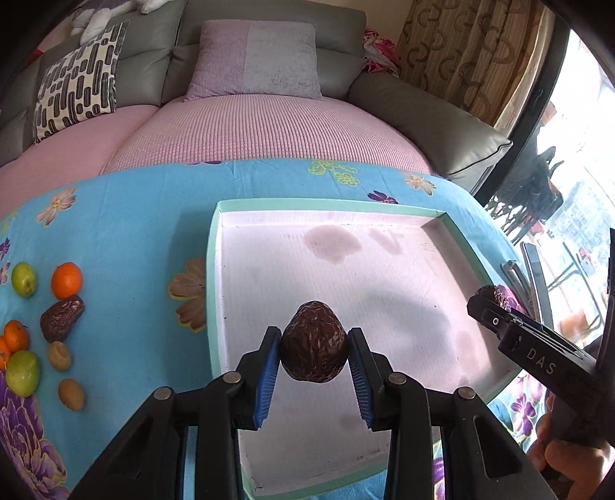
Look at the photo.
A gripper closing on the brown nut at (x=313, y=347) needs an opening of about 3.3 cm.
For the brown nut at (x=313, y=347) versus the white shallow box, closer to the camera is the brown nut.
